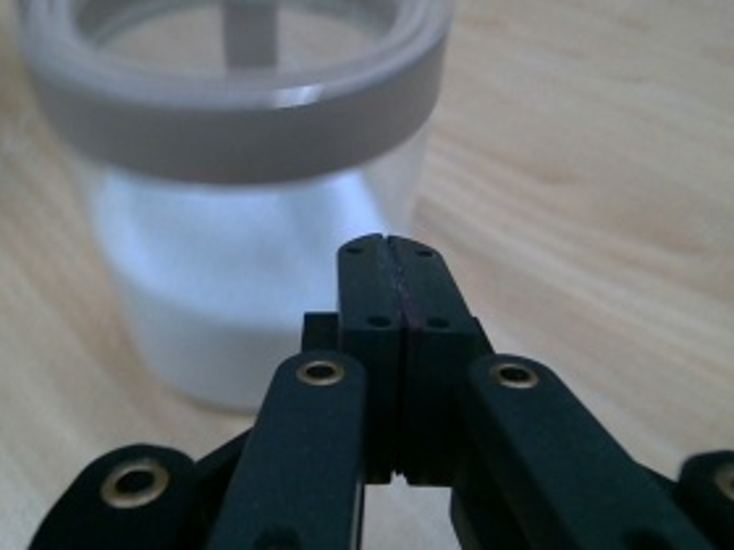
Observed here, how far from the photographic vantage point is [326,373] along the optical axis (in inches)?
2.97

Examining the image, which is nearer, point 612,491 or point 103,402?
point 612,491

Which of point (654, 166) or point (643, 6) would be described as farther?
point (643, 6)

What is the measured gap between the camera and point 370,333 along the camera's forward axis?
7.9 cm

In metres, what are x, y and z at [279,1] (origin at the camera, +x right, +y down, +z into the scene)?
(-0.021, -0.065, 0.133)

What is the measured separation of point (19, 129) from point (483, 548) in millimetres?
232

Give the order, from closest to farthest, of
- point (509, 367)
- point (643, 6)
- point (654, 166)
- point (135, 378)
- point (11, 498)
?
point (509, 367) < point (11, 498) < point (135, 378) < point (654, 166) < point (643, 6)

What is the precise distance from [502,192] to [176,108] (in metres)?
0.16

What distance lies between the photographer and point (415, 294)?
8.8cm

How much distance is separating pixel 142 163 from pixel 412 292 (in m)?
0.05

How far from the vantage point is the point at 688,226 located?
210mm

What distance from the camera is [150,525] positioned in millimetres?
52

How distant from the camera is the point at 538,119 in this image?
25.0 cm

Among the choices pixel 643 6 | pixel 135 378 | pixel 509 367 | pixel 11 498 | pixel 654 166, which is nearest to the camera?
pixel 509 367

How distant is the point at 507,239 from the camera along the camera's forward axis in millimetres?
198

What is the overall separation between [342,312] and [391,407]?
0.01 m

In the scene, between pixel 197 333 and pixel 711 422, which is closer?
pixel 197 333

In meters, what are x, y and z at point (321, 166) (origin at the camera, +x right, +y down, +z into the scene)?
(-0.007, -0.017, 0.089)

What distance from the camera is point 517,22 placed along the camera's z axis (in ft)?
1.03

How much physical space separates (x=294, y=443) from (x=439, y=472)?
0.03 m

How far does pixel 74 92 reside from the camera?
81mm

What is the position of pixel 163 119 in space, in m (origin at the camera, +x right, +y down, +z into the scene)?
(-0.029, -0.022, 0.079)

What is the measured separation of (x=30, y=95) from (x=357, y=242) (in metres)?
0.20
